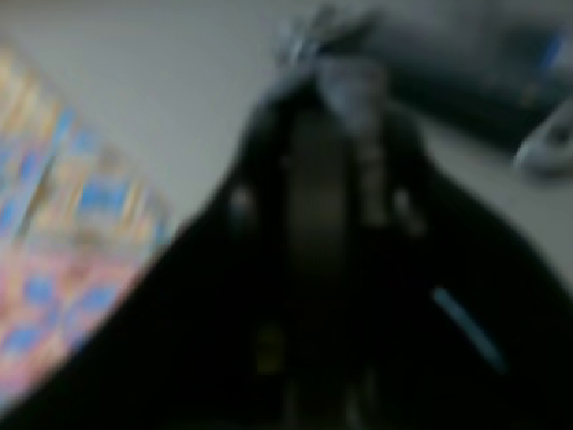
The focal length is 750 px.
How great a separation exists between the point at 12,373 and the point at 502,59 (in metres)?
0.415

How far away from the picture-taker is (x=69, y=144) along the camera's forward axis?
0.482 meters

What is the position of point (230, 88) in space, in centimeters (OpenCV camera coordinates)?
(-3.8, -9.0, 54.0)

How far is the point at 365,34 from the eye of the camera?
596 millimetres

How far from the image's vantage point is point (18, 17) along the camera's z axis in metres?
0.594

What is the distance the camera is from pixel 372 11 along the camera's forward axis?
63.8cm

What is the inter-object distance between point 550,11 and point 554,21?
0.76 inches

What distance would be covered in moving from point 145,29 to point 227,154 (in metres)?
0.169

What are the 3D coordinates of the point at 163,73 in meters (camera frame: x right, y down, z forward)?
(-0.087, -0.102, 0.547)

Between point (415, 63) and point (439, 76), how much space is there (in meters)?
0.025

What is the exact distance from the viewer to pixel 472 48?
23.22 inches

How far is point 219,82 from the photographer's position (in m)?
0.542

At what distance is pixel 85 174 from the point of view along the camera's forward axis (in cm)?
46.2

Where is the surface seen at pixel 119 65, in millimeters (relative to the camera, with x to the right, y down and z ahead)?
(-119, -108, 553)

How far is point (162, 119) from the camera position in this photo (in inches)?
19.97

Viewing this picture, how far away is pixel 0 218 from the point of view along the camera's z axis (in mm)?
431
